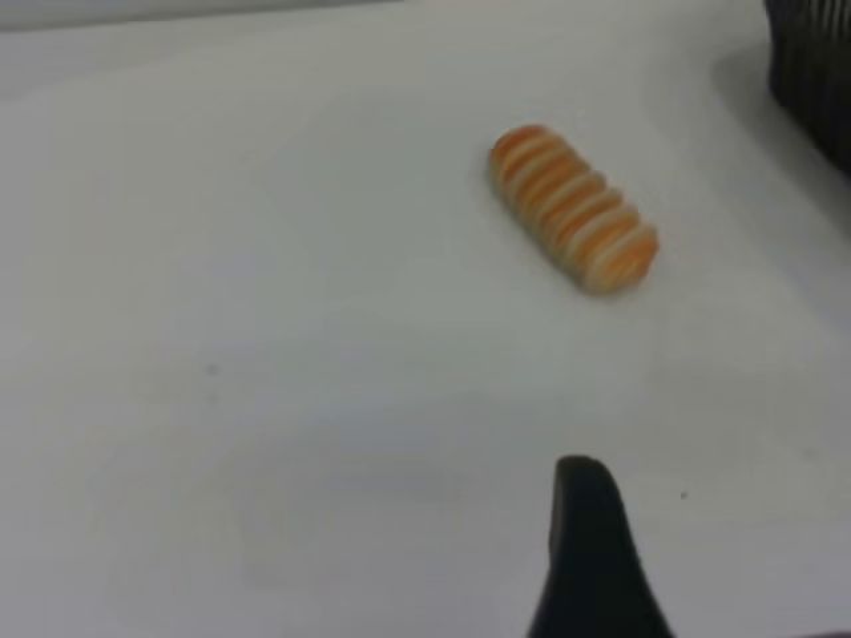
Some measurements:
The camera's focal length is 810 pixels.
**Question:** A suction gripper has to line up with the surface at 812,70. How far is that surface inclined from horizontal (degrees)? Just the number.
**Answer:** 80

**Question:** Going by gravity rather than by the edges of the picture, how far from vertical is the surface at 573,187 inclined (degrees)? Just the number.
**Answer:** 81

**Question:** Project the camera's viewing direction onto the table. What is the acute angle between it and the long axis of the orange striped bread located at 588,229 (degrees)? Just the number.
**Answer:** 34

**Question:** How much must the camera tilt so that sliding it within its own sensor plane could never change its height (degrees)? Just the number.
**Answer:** 34

